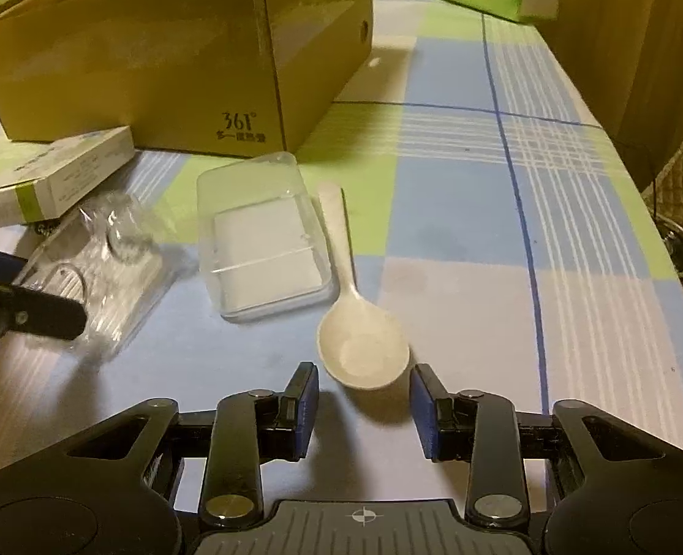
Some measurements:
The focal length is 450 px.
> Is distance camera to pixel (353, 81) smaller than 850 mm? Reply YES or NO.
YES.
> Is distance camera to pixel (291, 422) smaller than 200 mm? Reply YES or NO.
YES.
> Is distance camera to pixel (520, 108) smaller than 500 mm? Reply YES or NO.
YES.
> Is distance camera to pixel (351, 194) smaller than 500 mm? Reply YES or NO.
YES.
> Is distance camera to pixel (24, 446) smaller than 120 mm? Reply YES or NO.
NO.
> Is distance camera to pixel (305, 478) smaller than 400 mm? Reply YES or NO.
YES.
